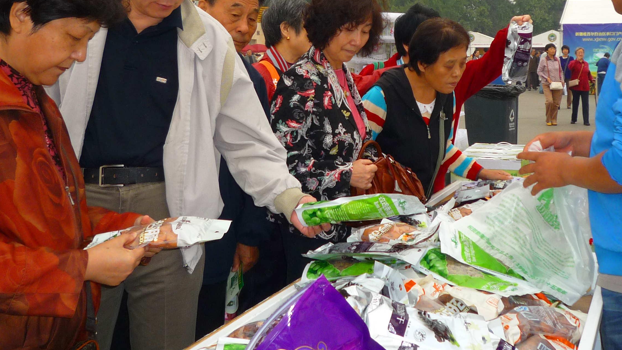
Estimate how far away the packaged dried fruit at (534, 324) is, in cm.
156.2
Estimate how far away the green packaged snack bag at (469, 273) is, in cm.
176.1
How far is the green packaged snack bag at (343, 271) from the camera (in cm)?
182.1
